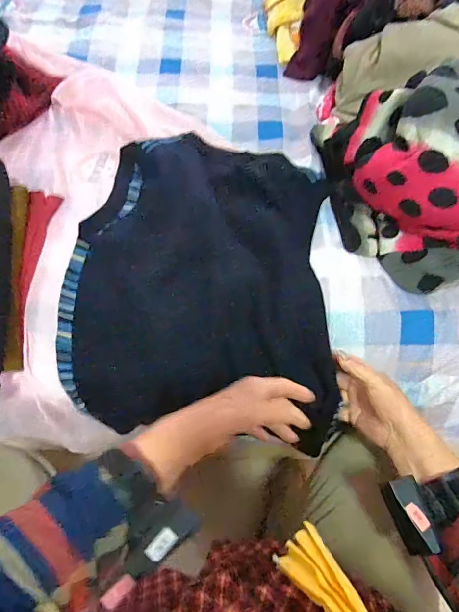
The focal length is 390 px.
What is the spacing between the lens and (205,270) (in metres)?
0.59

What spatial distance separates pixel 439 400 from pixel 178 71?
0.78m

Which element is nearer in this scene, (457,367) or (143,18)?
(457,367)

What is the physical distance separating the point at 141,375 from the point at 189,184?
0.32 m

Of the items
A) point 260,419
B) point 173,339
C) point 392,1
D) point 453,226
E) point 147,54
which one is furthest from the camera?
point 147,54

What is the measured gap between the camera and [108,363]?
1.791ft

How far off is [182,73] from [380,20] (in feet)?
1.23

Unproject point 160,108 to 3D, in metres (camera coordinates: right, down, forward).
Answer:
(-0.133, -0.372, 0.750)

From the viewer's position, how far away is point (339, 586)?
10.23 inches

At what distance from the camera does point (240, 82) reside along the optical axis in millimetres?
809

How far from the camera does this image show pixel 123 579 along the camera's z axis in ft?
0.99

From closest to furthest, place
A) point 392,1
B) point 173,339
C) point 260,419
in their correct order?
point 260,419 < point 173,339 < point 392,1

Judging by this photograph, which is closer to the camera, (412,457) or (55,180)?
(412,457)

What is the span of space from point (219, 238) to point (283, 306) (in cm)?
14.4

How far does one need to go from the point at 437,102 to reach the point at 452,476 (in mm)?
431

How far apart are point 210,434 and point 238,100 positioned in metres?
0.66

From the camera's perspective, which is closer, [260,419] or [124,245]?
[260,419]

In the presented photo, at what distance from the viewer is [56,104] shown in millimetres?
731

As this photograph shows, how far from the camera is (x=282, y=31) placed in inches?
34.11

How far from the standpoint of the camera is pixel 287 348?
56.2cm

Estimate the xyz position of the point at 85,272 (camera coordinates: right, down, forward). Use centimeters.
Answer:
(-20.7, -4.6, 55.2)

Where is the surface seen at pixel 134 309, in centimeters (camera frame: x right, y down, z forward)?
(-14.0, 0.6, 56.5)

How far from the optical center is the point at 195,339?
1.909ft
